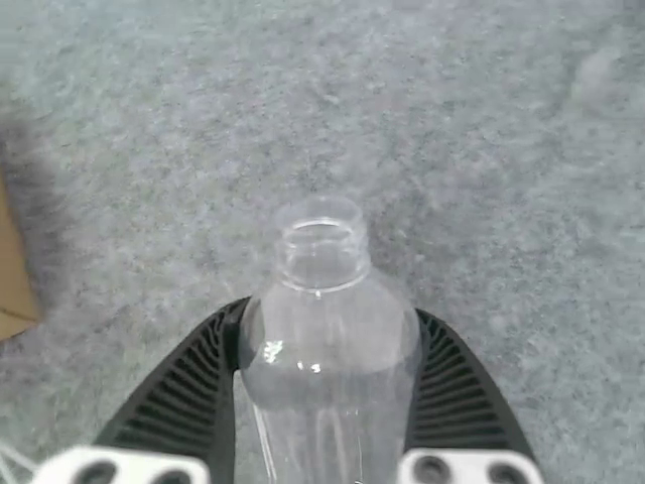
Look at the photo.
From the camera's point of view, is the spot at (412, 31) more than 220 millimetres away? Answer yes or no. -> Yes.
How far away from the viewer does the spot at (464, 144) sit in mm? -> 289 millimetres.
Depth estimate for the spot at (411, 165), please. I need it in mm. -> 284 millimetres.
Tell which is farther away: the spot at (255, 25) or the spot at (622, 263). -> The spot at (255, 25).
